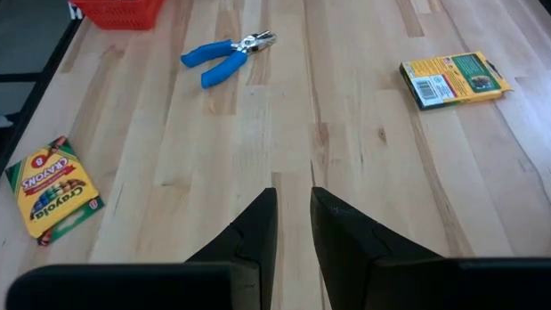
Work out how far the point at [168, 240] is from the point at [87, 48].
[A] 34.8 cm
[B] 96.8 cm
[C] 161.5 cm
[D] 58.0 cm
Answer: [A] 34.8 cm
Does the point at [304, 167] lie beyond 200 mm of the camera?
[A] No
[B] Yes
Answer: [B] Yes
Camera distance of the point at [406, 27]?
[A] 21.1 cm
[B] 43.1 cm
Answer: [B] 43.1 cm
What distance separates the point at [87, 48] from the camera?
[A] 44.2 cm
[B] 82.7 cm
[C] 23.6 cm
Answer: [A] 44.2 cm
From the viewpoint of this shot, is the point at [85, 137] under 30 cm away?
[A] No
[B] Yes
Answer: [A] No
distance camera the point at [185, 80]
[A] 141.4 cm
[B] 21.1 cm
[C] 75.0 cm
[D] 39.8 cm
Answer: [D] 39.8 cm
